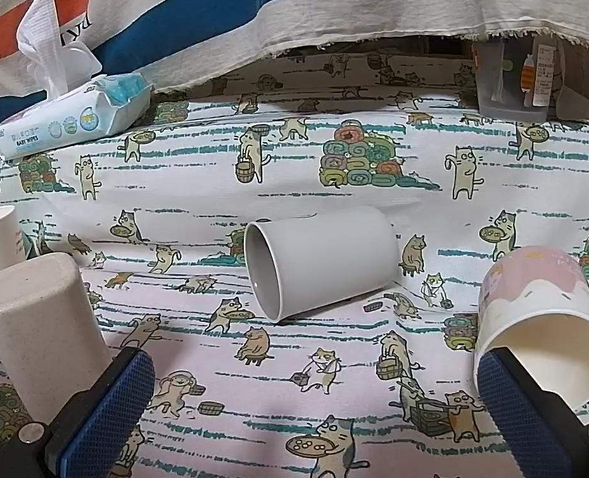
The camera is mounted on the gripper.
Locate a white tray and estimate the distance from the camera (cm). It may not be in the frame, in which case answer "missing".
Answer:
missing
